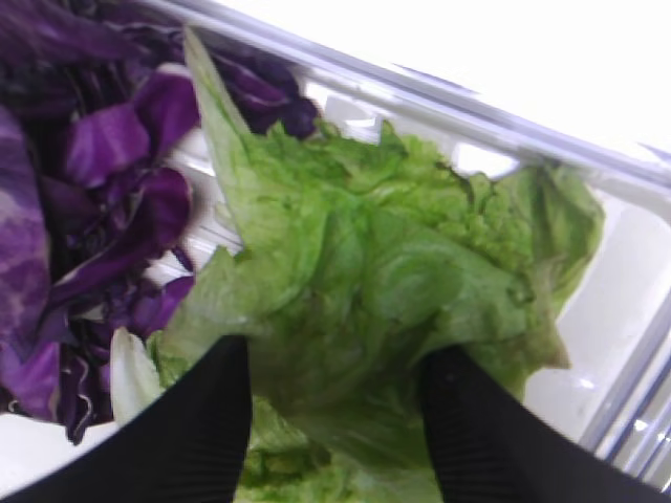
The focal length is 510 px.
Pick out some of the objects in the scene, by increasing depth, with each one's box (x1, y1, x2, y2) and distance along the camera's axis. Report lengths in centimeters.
shredded purple cabbage: [0, 0, 318, 443], 13.5 cm
clear plastic container: [144, 0, 671, 490], 14.1 cm

